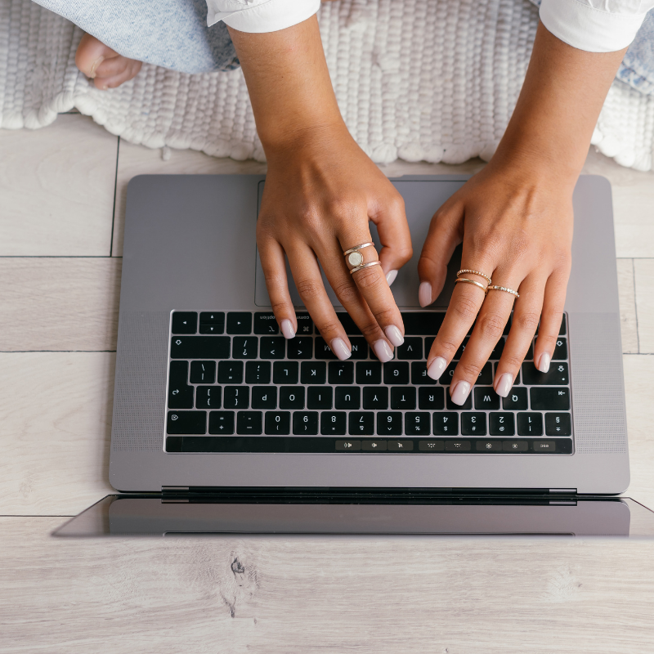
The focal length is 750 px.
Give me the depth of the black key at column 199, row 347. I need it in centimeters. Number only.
52.8

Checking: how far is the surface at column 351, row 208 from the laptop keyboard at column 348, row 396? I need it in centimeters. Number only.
12.8

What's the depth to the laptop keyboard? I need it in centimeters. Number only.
51.8

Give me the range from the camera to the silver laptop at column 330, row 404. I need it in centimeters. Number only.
51.8

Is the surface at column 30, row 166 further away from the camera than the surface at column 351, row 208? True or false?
True

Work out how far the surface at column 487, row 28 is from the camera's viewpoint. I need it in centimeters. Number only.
58.3

